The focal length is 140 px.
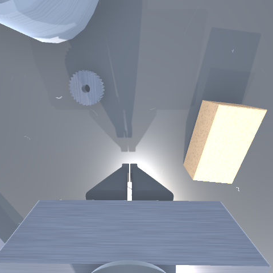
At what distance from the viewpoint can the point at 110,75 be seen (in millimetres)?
138

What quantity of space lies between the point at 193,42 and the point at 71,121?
148 mm

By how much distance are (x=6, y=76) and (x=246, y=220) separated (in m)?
0.372

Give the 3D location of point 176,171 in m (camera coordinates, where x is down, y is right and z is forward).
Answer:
(0.047, 0.053, 0.186)

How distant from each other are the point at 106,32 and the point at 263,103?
17.8 cm

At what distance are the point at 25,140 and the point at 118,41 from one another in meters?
0.155

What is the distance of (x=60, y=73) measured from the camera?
0.443 ft

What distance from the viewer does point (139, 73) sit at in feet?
0.458

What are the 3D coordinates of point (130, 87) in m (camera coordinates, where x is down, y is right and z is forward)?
(-0.051, -0.007, 0.144)

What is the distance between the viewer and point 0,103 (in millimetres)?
142

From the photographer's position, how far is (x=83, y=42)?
5.00 inches

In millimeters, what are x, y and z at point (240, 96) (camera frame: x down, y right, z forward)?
(-42, 110, 154)

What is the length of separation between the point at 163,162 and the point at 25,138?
173 millimetres

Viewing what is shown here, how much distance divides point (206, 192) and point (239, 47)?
6.91 inches

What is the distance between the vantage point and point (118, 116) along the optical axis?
154mm

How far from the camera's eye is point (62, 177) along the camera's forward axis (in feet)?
0.595

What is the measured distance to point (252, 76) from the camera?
147 millimetres

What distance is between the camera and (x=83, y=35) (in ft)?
0.410
